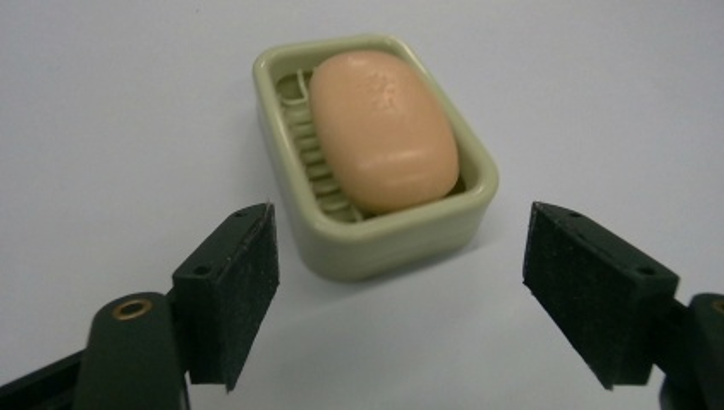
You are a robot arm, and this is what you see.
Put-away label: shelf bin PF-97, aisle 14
For this image, determine the depth of the surface at (x=192, y=81).

roughly 0.230 metres

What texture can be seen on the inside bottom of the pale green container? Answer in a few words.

Raised parallel ridges

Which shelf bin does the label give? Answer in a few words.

Shelf bin PF-97

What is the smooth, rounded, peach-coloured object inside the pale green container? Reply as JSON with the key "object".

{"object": "bar of soap"}

closer to camera: the surface at (x=695, y=313) or the surface at (x=161, y=187)?

the surface at (x=695, y=313)

Let me know the depth of the peach-coloured soap bar at pixel (x=381, y=130).

roughly 0.148 metres

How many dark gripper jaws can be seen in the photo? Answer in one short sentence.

Two dark gripper jaws can be seen.

the depth at the pale green soap dish at pixel (x=376, y=245)?

roughly 0.144 metres

